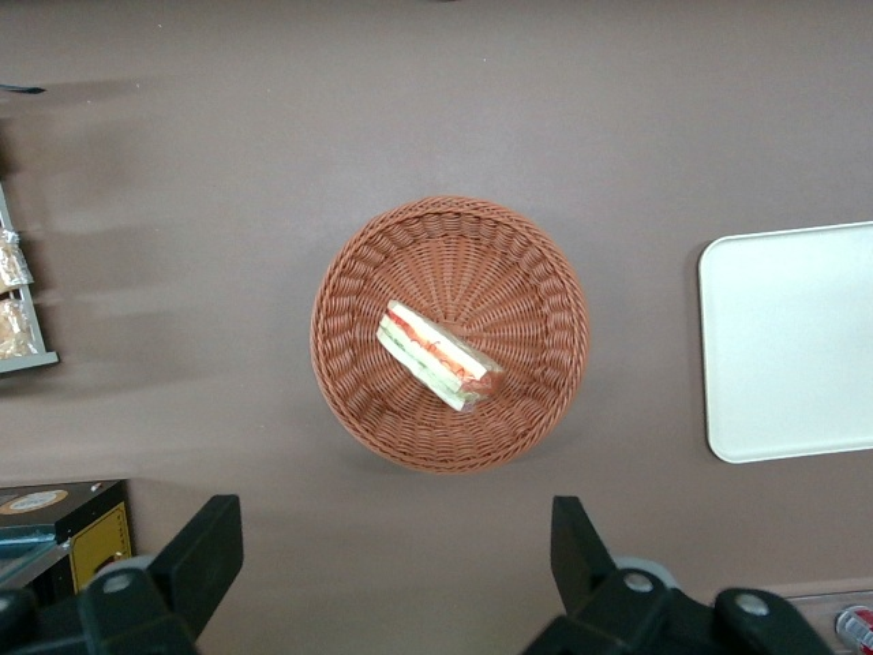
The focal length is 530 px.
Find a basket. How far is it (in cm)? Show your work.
Location: (519, 273)
Opposite edges: (310, 335), (588, 335)
Apparent span = 588 - 310 = 278 px
Actual span ≈ 29.2 cm
Depth = focal length × actual span / apparent span = 530 × 29.2 / 278 = 55.7 cm
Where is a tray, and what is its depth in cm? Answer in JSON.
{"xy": [791, 343], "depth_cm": 61.4}
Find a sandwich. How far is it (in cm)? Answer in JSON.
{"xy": [437, 358], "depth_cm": 51.2}
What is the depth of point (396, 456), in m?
0.57
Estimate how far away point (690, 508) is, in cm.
63.5
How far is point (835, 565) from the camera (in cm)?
64.3
